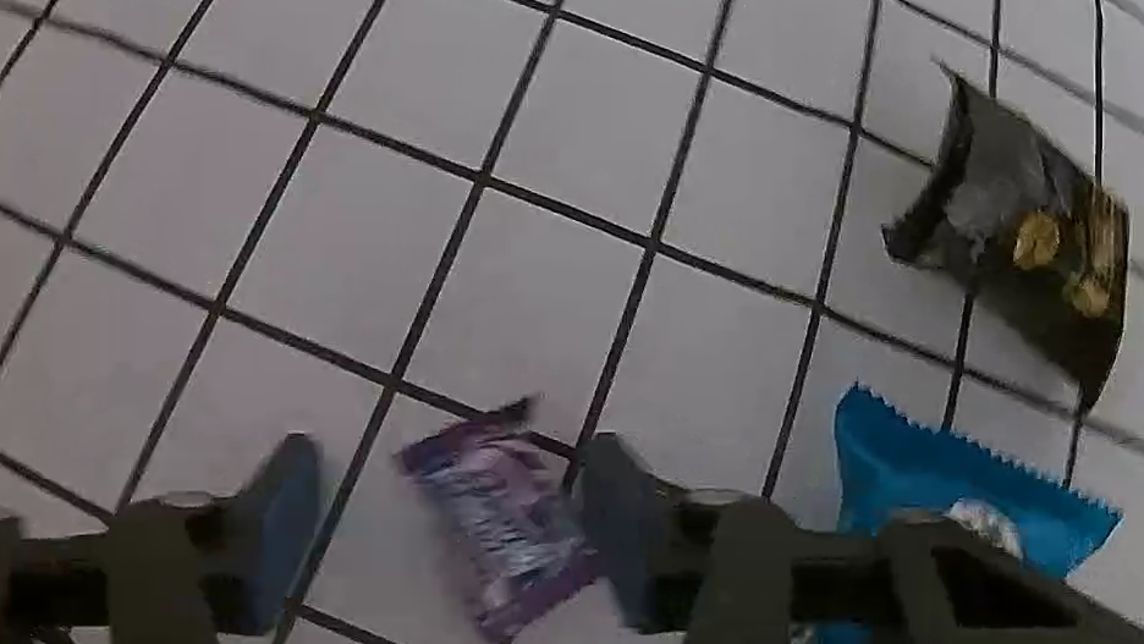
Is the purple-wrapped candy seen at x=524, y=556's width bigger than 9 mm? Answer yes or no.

yes

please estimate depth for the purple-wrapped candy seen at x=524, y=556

Somewhere near 6.3 in.

